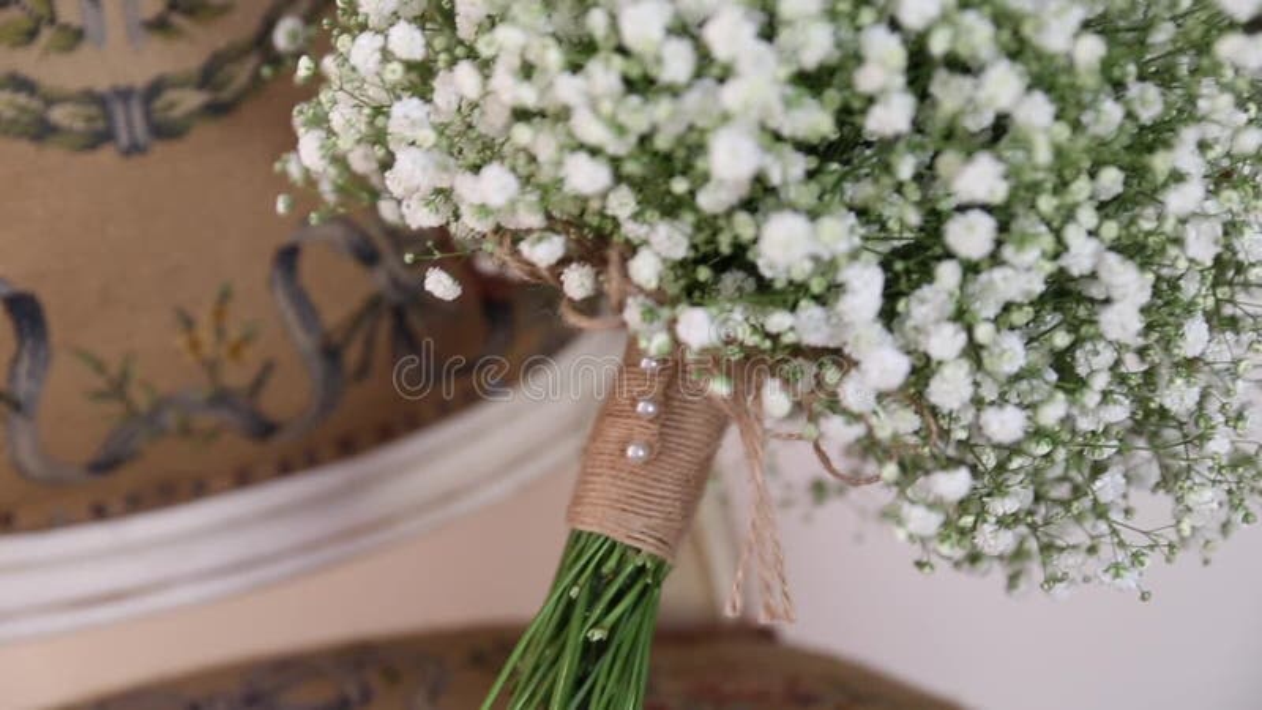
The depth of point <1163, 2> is 0.411 meters.
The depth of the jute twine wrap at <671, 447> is 0.461 meters.
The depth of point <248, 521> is 0.574 meters.
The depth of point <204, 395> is 0.560 meters.
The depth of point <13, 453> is 0.534 meters.
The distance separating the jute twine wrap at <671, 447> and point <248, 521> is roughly 0.182 meters.
